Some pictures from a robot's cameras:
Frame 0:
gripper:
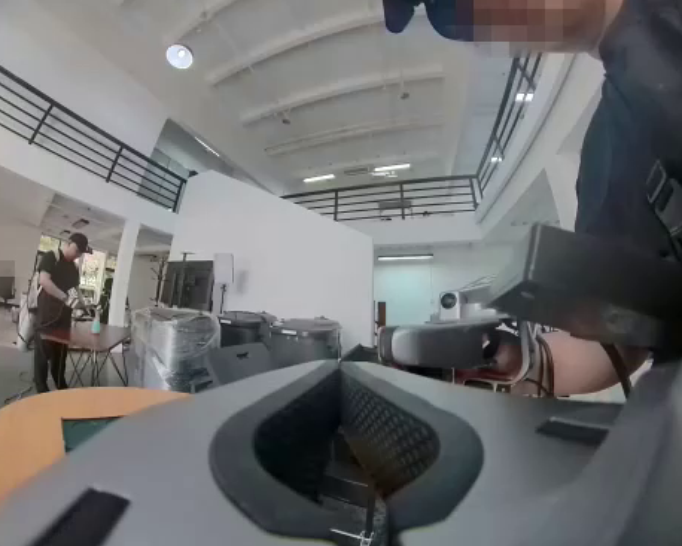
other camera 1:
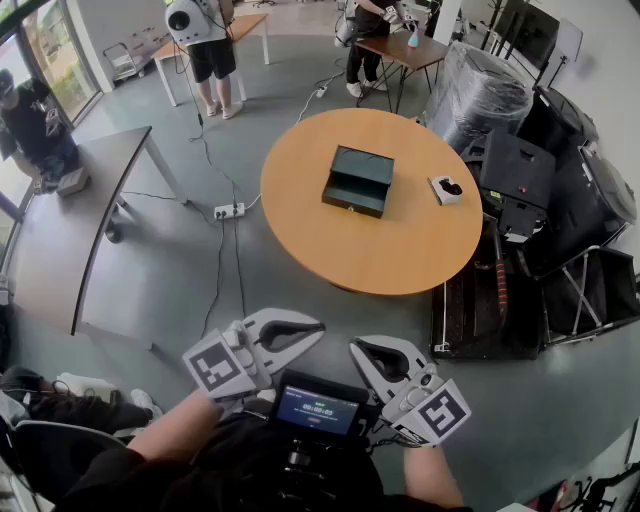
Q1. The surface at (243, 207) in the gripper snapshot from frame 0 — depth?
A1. 4.22 m

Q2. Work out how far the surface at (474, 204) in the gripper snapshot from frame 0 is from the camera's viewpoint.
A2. 4.73 m

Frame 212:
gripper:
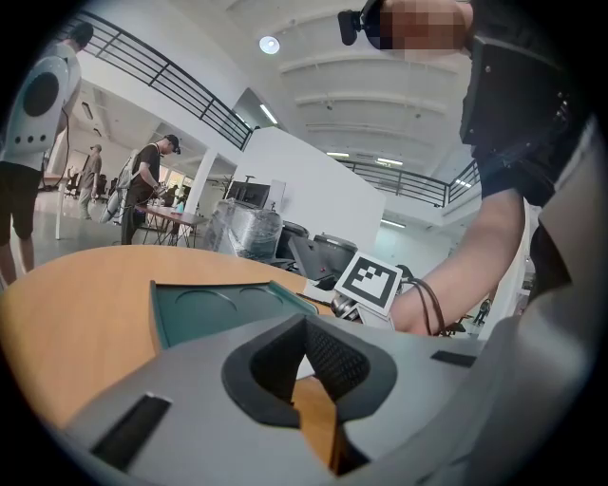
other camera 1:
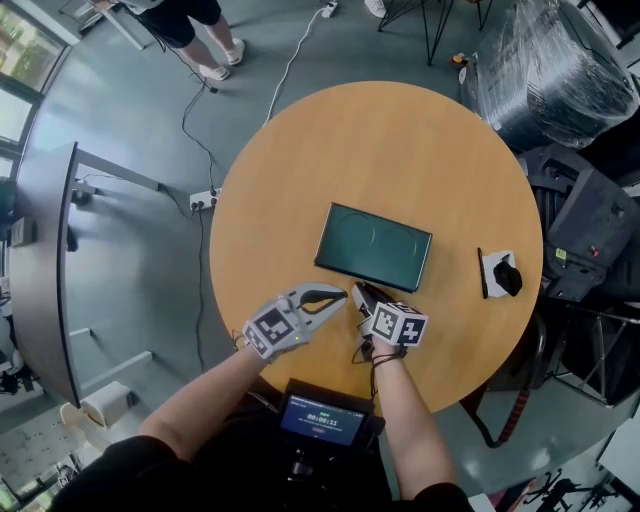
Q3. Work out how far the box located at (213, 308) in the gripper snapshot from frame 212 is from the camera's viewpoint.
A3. 0.21 m

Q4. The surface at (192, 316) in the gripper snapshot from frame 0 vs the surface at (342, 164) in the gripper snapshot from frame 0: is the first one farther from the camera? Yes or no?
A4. no

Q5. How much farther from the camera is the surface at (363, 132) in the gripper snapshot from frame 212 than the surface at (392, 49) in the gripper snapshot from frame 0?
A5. 1.97 m

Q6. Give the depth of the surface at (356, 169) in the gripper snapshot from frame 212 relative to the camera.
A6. 5.26 m

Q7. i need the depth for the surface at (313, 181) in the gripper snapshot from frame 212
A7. 3.43 m

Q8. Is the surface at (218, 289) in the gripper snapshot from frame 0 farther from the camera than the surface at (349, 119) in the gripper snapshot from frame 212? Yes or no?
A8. no

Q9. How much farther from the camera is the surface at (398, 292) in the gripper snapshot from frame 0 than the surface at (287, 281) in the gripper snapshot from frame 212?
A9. 5.78 m

